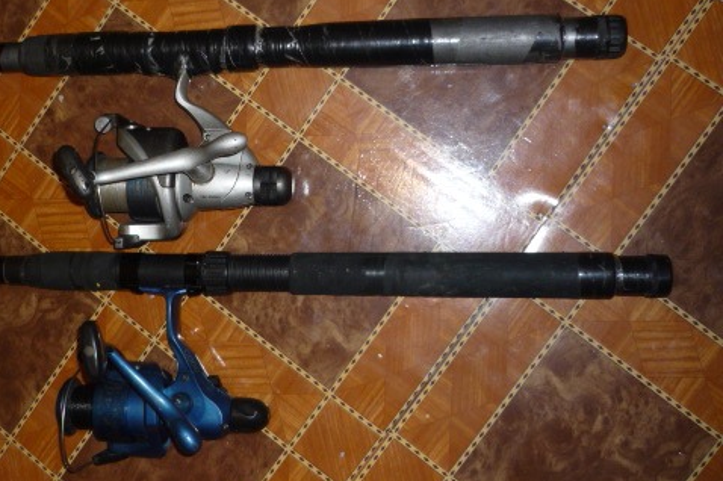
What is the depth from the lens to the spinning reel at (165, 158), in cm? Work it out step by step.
Opposite edges: (53, 156), (293, 185)
True size parallel to the image plane ~ 15.8 cm
Apparent size = sqrt((293 - 53)**2 + (185 - 156)**2) = 242 px
Focal length ~ 920 px
Distance from the camera = focal length * true size / apparent size = 920 * 15.8 / 242 = 60.1 cm
